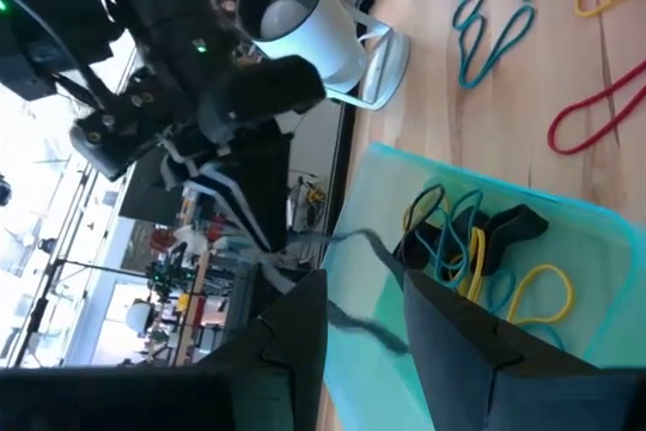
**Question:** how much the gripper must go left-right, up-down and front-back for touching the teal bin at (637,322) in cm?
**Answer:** The fingertips will meet the teal bin after a gripper-frame move of 9.4cm to the right, 2.2cm down and 1.5cm forward.

